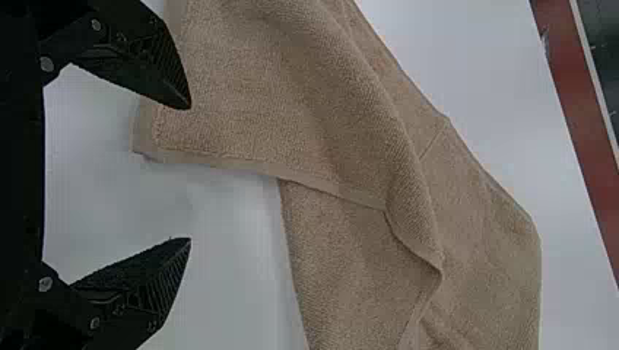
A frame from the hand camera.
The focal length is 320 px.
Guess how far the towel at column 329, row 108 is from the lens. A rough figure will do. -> 26 cm
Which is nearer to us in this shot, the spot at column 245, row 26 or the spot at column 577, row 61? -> The spot at column 245, row 26
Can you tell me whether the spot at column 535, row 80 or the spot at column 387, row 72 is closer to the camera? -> The spot at column 387, row 72
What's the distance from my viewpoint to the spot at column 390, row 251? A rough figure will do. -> 27 cm
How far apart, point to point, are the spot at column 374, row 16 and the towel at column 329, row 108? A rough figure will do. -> 12 cm
